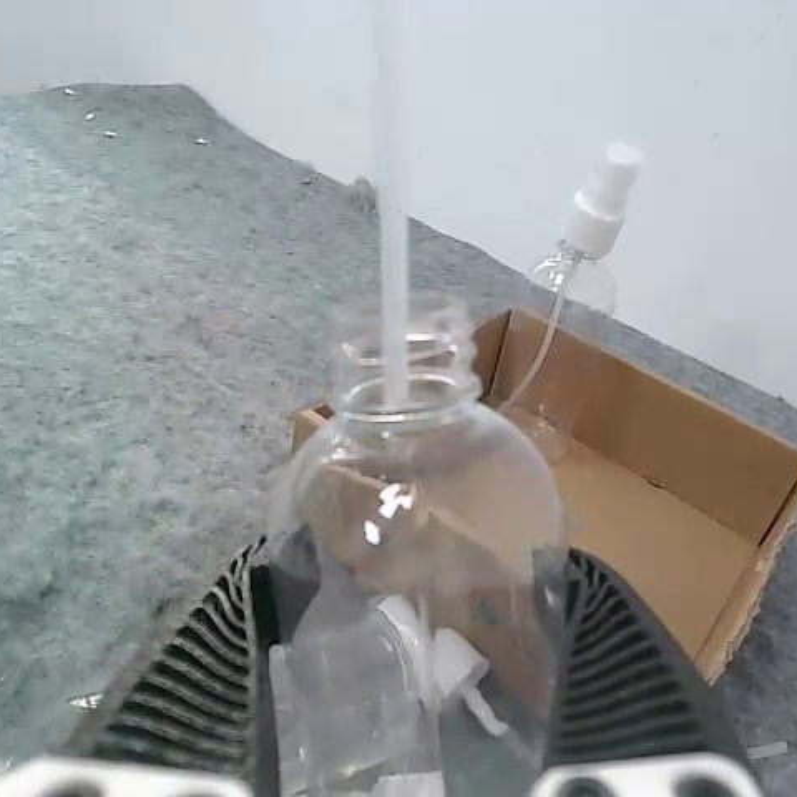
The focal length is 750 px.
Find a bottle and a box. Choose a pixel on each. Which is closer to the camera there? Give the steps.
Bottle: pixel (420, 502), depth ≈ 10.5 cm
Box: pixel (686, 497), depth ≈ 36.5 cm
Compare the depths: 10.5 < 36.5
Closer to the camera: bottle
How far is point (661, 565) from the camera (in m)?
0.323
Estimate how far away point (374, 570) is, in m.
0.106
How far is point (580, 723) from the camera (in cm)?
8.6
